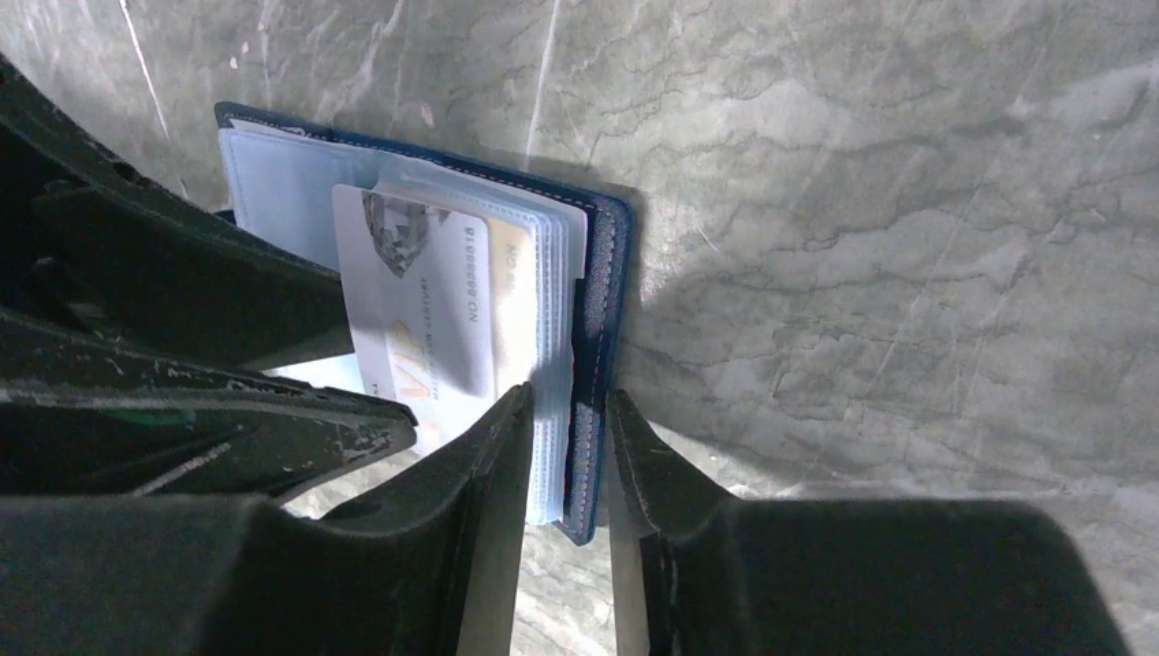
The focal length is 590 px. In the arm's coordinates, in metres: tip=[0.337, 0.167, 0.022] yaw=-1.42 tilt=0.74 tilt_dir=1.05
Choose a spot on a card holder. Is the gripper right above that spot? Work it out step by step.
Card holder: at (602, 258)
Where the gripper would land: (570, 397)
Offset right in the picture ≈ 0.006 m
Offset up in the picture ≈ 0.037 m
Picture right, in the arm's axes = (cos(yaw), sin(yaw)) = (cos(-1.42), sin(-1.42)) = (0.150, -0.989)
Picture up, in the arm's axes = (-sin(yaw), cos(yaw)) = (0.989, 0.150)
Move = offset right · picture right + offset up · picture up = 0.006 · (0.150, -0.989) + 0.037 · (0.989, 0.150) = (0.037, 0.000) m
Target = tip + move = (0.337, 0.167) + (0.037, 0.000) = (0.374, 0.167) m
Distance to move = √(0.037² + 0.000²) = 0.037 m
Lined up (within 0.02 m)? 0.037 ≥ 0.02, so no
